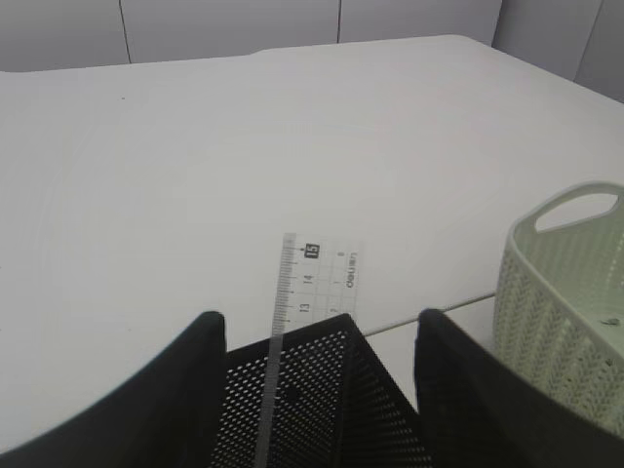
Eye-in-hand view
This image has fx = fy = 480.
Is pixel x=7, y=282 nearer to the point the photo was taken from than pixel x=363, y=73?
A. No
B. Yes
B.
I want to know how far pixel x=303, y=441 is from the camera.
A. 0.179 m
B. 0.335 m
A.
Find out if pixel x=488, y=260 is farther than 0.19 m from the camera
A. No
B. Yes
B.
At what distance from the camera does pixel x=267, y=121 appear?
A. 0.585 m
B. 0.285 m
A.
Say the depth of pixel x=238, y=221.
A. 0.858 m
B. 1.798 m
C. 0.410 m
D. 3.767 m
C.
